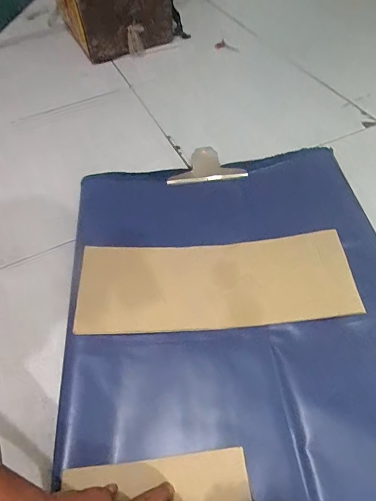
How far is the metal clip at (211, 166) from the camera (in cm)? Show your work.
Edges: (166, 181), (247, 173)
Real span ~ 14.7 cm
Span in the image = sqrt((247 - 166)**2 + (181 - 173)**2) = 81 px
Focal length ~ 350 px
Distance = focal length * real span / span in the image = 350 * 14.7 / 81 = 63.5 cm
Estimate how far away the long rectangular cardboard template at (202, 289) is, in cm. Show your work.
Edges: (76, 296), (353, 276)
Real span ~ 38.6 cm
Span in the image = sqrt((353 - 76)**2 + (296 - 276)**2) = 278 px
Distance = focal length * real span / span in the image = 350 * 38.6 / 278 = 48.6 cm
